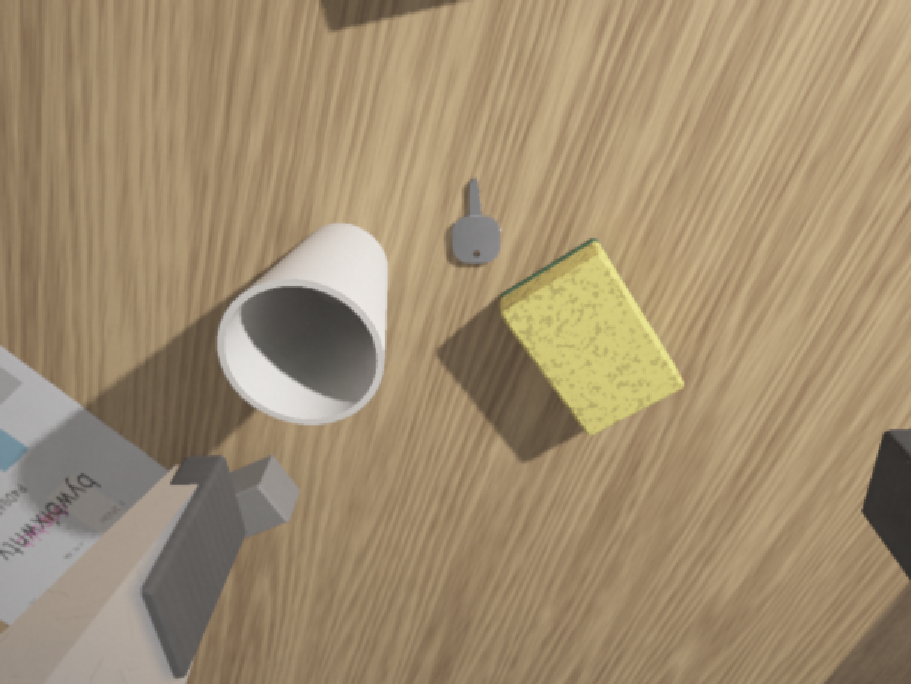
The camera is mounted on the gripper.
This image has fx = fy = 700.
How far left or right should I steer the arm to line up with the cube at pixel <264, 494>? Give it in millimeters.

144 millimeters left.

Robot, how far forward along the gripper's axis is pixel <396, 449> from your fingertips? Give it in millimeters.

Roughly 270 millimeters.

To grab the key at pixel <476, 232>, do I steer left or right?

Left.

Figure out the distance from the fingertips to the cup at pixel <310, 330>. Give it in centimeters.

Roughly 26.8 centimeters.

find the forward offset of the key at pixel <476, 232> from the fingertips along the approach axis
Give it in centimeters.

Roughly 26.6 centimeters.

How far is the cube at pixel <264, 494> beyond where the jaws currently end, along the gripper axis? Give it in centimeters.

Roughly 23.8 centimeters.

